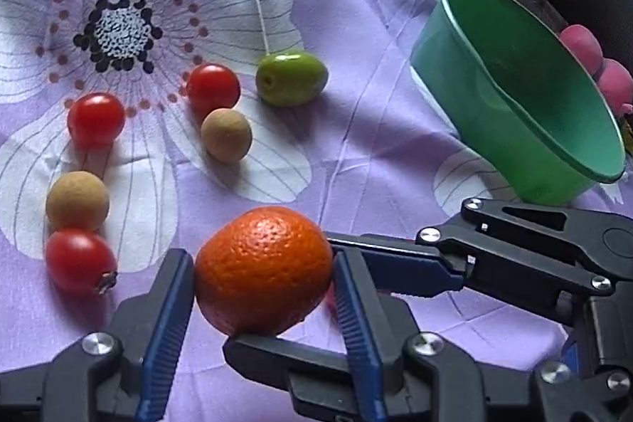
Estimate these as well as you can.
Prompt: To keep the green fruit @ 291,80 from colliding with the pink plush toy, which sideways direction in the image should it not be moved, left or right?
Response: right

Prompt: Sweeping your eyes across the image from left to right, which do you reach first, the pink plush toy or the green fruit @ 291,80?
Response: the green fruit

Prompt: Which of the pink plush toy or the orange @ 263,270 leaves more empty space between itself and the top of the image?
Response: the orange

Prompt: Would a camera move just long enough to touch the pink plush toy be too short to touch the green fruit @ 291,80?
Response: no

